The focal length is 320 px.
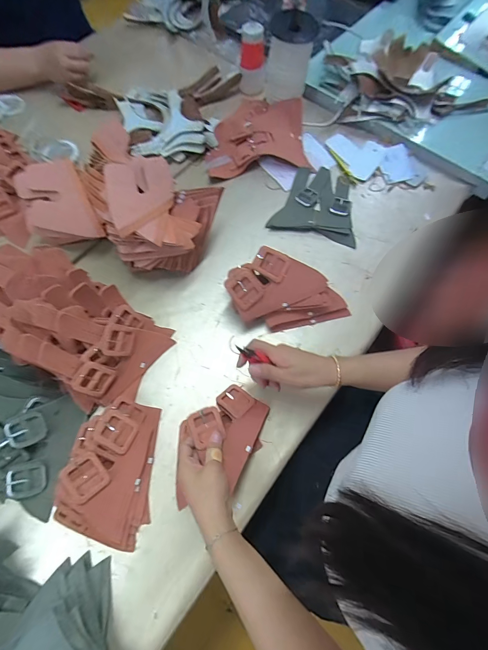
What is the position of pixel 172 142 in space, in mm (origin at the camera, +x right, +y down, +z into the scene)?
(-150, -385, 675)

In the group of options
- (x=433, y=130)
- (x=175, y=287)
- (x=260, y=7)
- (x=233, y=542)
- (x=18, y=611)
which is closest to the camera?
(x=233, y=542)

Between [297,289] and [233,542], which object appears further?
[297,289]

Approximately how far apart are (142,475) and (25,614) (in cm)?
20.0

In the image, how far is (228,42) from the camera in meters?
0.850

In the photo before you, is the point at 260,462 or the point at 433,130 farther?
the point at 433,130

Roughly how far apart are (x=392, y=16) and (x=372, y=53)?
40.4cm

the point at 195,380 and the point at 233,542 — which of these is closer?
the point at 233,542

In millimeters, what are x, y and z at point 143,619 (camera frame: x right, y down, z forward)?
(-129, 379, 413)

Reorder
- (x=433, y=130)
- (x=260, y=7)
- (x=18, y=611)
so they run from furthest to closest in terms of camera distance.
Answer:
1. (x=260, y=7)
2. (x=433, y=130)
3. (x=18, y=611)

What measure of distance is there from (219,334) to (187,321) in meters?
0.062

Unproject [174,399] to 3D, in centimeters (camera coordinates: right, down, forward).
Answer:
(-11.3, 12.2, 52.3)

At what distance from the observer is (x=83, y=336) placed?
1.513 feet

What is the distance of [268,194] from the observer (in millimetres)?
684

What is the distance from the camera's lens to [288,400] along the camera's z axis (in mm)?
532

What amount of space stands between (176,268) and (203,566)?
0.463 m

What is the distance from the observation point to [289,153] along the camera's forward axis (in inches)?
27.34

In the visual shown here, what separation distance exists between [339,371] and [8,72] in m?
0.963

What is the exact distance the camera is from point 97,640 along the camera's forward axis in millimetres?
390

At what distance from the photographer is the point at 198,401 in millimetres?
526

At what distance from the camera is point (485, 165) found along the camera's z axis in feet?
2.279

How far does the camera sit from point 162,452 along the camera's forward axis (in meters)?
0.500

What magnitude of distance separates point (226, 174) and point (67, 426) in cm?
57.5
